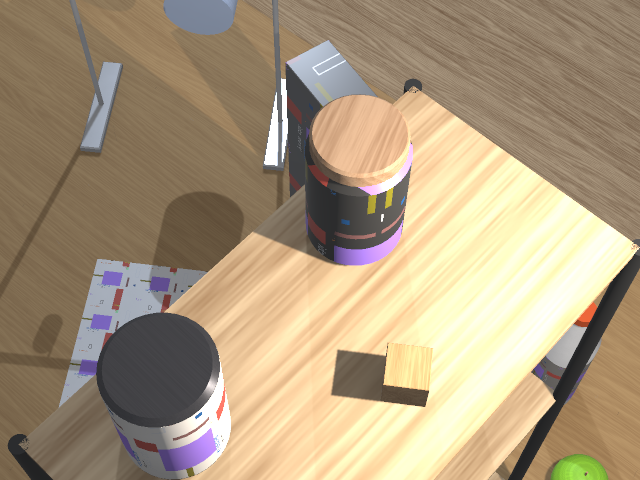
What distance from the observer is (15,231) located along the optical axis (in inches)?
59.95

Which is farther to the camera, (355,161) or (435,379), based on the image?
(435,379)

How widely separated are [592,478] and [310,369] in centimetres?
64.7

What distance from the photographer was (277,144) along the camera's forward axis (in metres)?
1.583

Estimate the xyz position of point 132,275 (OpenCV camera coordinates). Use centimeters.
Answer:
(-25.7, 4.9, 148.9)

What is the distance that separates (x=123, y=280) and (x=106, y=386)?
857 millimetres

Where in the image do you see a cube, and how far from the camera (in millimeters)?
(407, 374), 731 millimeters

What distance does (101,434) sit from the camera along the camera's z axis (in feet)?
2.433

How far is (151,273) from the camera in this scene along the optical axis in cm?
149.1

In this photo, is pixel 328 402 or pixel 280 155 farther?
pixel 280 155

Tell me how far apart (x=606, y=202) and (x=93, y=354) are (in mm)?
1380

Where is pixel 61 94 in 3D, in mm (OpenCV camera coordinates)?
(-390, -220, 1641)

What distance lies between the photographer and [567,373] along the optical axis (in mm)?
1021

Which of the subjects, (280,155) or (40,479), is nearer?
(40,479)

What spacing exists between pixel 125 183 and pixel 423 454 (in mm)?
926

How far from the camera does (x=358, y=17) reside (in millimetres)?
2677

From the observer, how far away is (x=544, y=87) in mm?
2574

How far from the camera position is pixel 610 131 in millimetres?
2512
